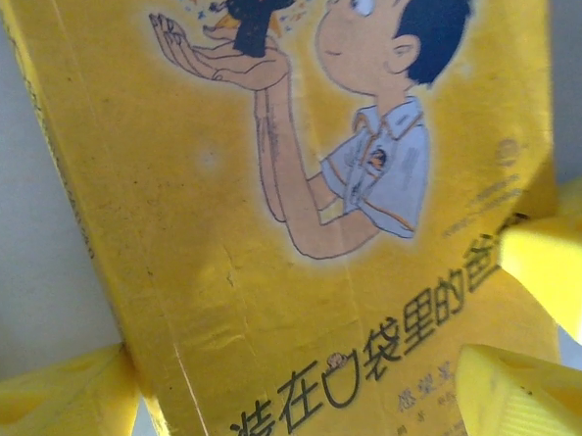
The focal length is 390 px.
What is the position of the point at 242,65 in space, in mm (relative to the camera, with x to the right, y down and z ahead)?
(-11, -35, 88)

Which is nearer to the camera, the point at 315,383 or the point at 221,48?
the point at 221,48

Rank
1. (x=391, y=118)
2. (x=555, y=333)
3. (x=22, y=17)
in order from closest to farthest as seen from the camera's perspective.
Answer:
(x=22, y=17), (x=391, y=118), (x=555, y=333)

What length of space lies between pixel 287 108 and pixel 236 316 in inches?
2.07

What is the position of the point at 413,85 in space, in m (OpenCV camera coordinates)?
(0.035, -0.037, 0.108)

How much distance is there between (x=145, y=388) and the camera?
9.1 cm

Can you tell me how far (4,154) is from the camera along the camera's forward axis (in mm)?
88

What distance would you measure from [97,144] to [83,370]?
0.046 metres

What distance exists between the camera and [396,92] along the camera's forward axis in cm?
10.6

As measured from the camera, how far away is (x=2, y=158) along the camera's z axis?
8.8cm

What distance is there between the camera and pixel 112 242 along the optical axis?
0.265ft

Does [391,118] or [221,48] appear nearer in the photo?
[221,48]

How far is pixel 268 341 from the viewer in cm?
9.9

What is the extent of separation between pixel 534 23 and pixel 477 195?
0.058 m

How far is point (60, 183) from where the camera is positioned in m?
0.092

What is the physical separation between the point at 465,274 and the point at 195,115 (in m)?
0.099

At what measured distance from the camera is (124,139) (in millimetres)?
80
